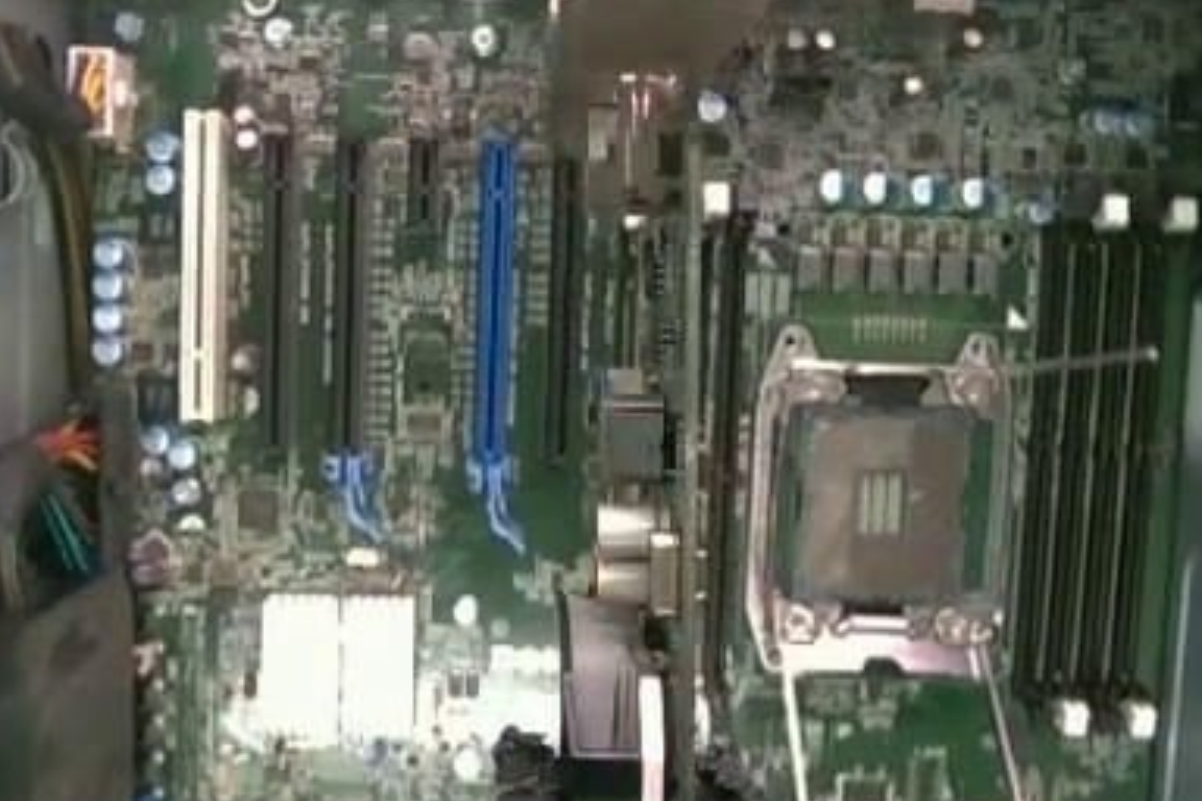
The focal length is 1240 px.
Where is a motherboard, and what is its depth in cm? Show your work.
Pixel: (399, 323)
Edges: (142, 453), (1171, 424)
Size in the image = √((1171 − 142)² + (453 − 424)²) = 1029 px
Physical size ≈ 30.2 cm
Depth = focal length × physical size / size in the image = 1240 × 30.2 / 1029 = 36.4 cm
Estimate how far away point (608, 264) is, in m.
0.356
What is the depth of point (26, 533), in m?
0.301
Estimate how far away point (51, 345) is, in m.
0.343
